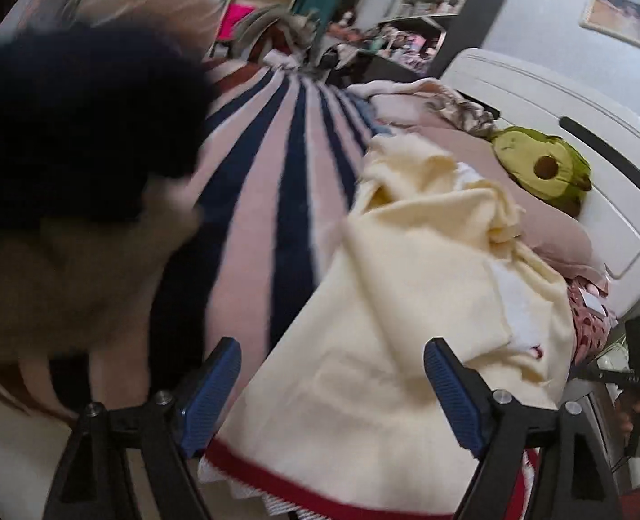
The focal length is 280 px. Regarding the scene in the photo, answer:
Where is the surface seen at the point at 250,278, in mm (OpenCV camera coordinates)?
(-46, 12, 178)

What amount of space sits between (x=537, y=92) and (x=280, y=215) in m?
1.207

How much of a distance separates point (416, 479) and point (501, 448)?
123mm

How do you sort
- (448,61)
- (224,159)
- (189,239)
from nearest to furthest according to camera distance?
1. (189,239)
2. (224,159)
3. (448,61)

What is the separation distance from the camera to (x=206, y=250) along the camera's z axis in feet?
0.586

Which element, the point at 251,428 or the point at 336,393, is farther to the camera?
the point at 336,393

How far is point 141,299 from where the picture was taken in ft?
0.437

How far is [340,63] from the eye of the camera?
5.134ft

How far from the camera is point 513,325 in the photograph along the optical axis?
0.790ft

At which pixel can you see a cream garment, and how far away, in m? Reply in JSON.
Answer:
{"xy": [402, 304], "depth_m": 0.197}

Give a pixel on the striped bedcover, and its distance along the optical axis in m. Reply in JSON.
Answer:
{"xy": [262, 197], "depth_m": 0.252}

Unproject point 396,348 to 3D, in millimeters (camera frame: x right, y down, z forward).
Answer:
(52, 61, 177)

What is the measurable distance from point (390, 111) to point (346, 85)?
126.5 cm

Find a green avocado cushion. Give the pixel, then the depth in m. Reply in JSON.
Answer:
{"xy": [541, 166], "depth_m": 0.574}

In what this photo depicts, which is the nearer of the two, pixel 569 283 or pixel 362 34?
pixel 569 283

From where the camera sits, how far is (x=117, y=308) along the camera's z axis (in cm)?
11.8

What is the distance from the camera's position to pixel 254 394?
13.4cm

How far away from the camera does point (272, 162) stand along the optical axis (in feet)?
1.049

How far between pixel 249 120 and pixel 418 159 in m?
0.292

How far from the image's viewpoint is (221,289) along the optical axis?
0.533 ft
